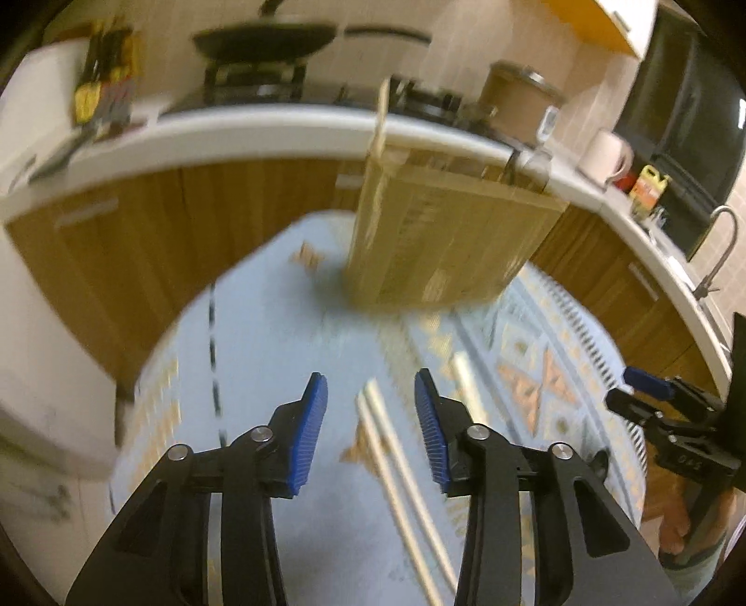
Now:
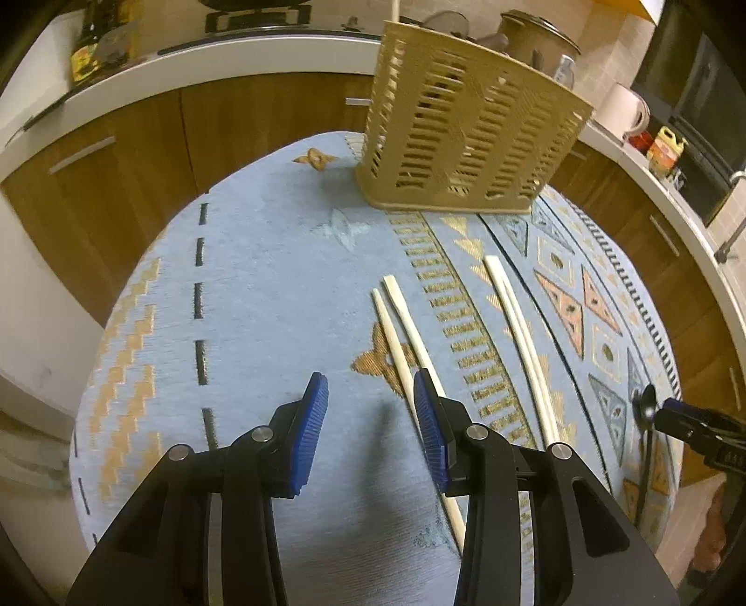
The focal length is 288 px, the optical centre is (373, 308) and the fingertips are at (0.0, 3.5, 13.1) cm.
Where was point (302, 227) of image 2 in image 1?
[298, 336]
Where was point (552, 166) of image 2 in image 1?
[522, 261]
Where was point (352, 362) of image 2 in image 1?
[340, 454]
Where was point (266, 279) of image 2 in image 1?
[270, 384]
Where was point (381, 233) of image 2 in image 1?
[364, 342]
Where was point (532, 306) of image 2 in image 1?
[491, 396]
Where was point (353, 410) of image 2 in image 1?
[340, 488]
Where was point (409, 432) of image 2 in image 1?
[381, 503]
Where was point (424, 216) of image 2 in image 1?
[403, 318]
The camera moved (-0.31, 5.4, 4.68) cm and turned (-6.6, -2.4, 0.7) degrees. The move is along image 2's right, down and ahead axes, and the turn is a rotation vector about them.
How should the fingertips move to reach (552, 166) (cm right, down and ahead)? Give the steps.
Match in image 1: (522, 261)
Lens distortion: too large to triangulate
Depth by eye: about 21.0 cm
Right of the camera: about 17.1 cm
Down from the camera: about -13.6 cm
From the fingertips = (right, down, depth) - fingertips = (17.1, -13.6, 21.0) - (0.0, 3.5, 13.1) = (17.1, -17.1, 7.9) cm
Is that point where the fingertips would close? no
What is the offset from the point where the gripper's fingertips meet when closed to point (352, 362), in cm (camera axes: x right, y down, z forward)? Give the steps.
Match in image 1: (340, 454)
Lens distortion: too large to triangulate
Depth by eye: about 15.3 cm
Right of the camera = (x - centre x) * depth / focal length = (352 - 373) * 15.3 / 288 = -1.1 cm
Down from the camera = (y - centre y) * depth / focal length = (362 - 308) * 15.3 / 288 = 2.9 cm
From the fingertips = (right, down, depth) - fingertips = (-1.1, 2.9, 15.3) - (0.0, 3.5, 13.1) = (-1.1, -0.6, 2.2) cm
Is that point where the fingertips would close? no
